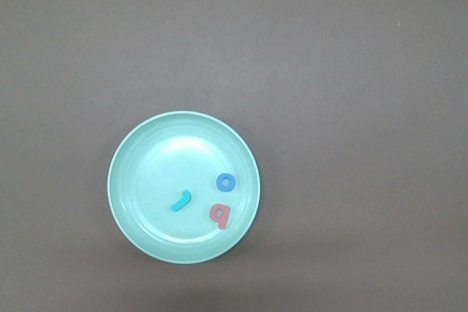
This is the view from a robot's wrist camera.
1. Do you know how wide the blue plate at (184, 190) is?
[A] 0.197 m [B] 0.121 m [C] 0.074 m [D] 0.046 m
[A]
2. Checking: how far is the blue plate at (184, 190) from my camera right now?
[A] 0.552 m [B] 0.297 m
[A]
